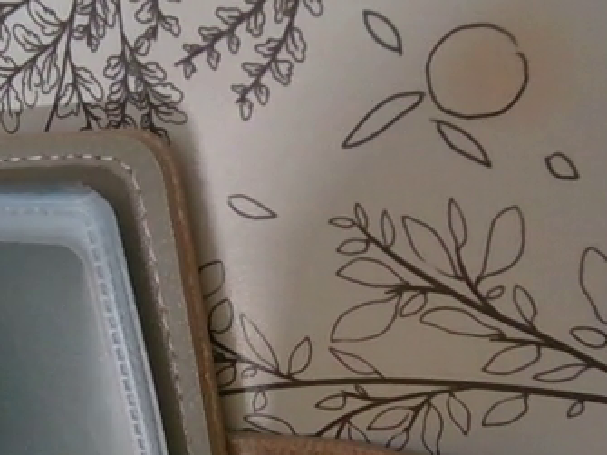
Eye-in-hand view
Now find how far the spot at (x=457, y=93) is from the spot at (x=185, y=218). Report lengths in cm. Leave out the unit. 3.4
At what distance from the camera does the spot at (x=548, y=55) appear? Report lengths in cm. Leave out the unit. 6.4
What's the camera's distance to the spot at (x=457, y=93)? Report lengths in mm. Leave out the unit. 68
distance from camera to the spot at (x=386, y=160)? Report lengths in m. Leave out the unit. 0.072
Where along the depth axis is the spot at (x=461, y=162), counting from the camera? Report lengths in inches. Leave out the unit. 2.7
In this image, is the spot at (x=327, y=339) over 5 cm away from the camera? yep
